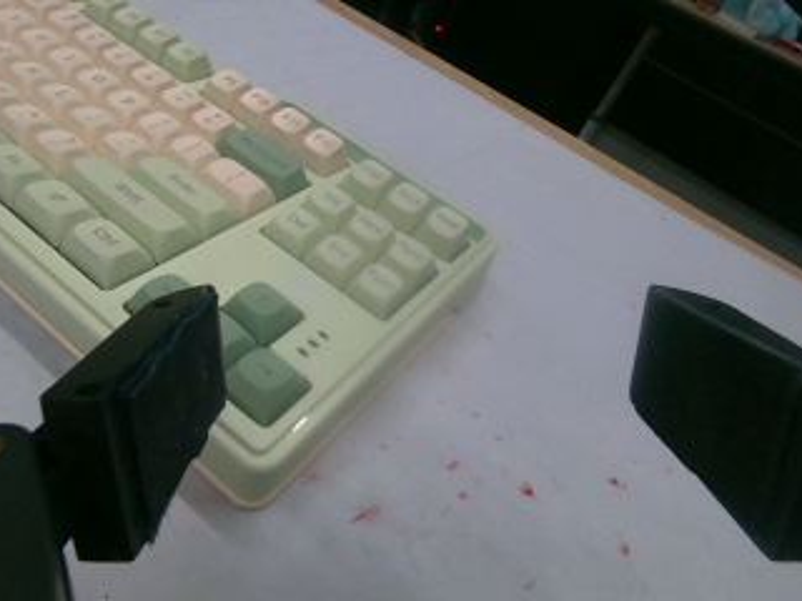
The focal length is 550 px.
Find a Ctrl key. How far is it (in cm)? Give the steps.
Location: (104, 251)
Edge pixels: (75, 226), (131, 276)
Size in pixels = √((131 - 75)² + (276 - 226)²) = 75 px
Physical size ≈ 2.2 cm
Distance = focal length × physical size / size in pixels = 550 × 2.2 / 75 = 16.1 cm
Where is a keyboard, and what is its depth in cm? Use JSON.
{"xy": [126, 176], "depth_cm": 19.0}
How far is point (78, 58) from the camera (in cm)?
23.0
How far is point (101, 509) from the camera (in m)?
0.066
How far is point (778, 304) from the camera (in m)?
0.367
